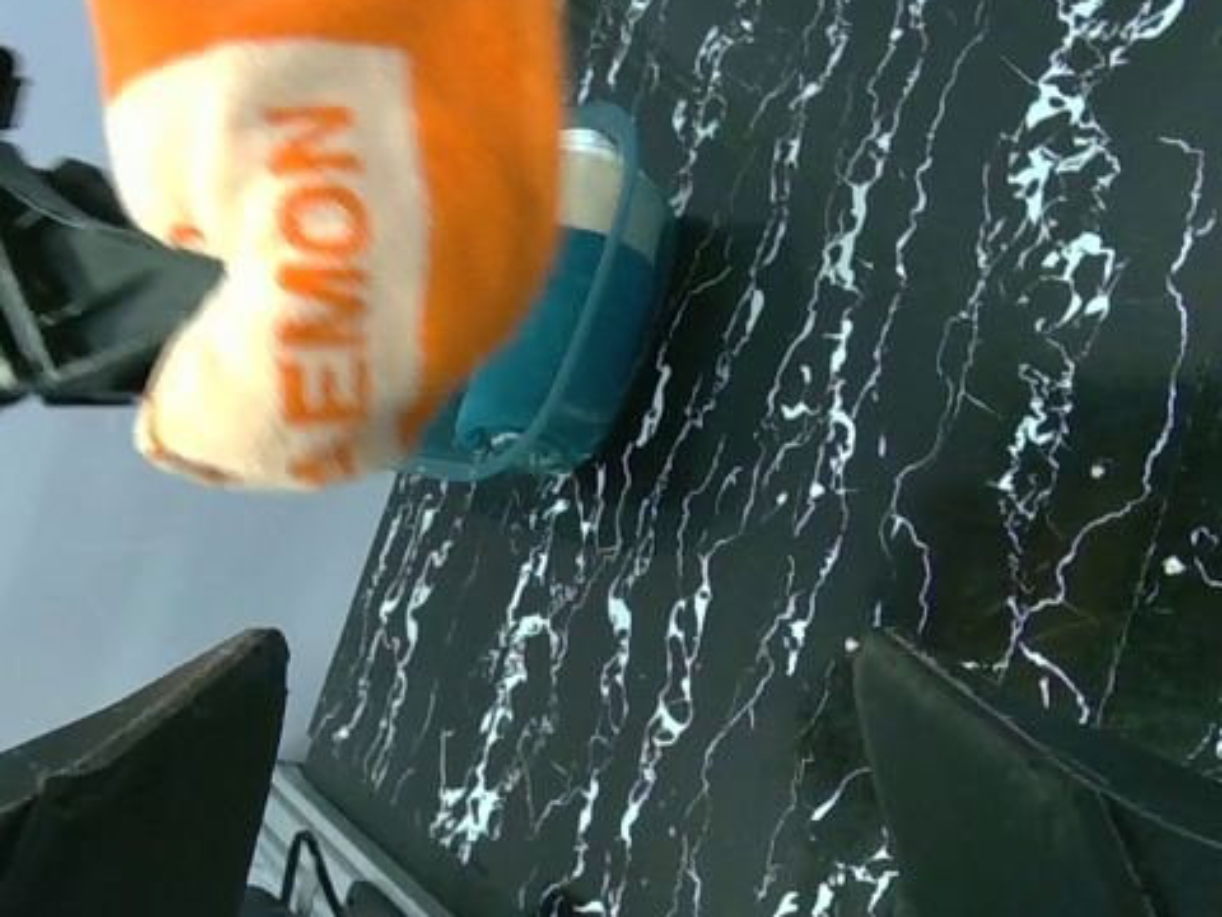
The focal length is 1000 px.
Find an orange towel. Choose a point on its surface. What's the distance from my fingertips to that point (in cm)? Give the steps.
Where the fingertips would meet: at (568, 655), depth ≈ 14.9 cm
Orange towel: at (334, 95), depth ≈ 31.6 cm
Ahead = object depth - fingertip depth = 31.6 - 14.9 = 16.7 cm
Right of the fingertips ≈ -7.6 cm
Down from the fingertips ≈ -15.6 cm
Straight-line distance = √(ahead² + right² + down²) = √(16.7² + (-7.6)² + (-15.6)²) = 24.1 cm
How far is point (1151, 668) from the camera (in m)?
0.353
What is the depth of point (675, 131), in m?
0.673
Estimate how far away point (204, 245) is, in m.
0.327
